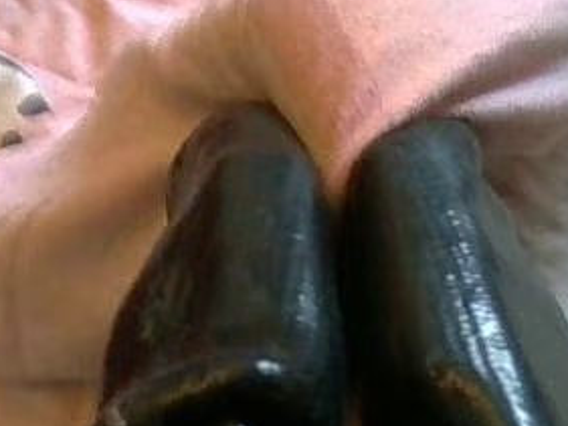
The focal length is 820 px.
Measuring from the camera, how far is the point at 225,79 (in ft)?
0.317

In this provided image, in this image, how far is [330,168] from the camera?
2.94 inches

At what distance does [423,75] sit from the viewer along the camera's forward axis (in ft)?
0.266

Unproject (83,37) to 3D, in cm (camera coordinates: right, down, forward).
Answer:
(-12.0, -10.4, 48.5)

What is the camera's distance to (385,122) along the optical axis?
0.075 metres

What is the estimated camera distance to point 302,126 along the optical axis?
0.264 ft

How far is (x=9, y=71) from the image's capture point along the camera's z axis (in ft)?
1.298

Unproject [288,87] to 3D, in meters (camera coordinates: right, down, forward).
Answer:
(0.000, -0.013, 0.085)

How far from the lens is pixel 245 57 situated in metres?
0.093

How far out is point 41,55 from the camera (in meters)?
0.475

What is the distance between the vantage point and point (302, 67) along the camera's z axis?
0.084m

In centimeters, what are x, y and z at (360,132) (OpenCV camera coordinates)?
(0.7, -0.7, 7.5)
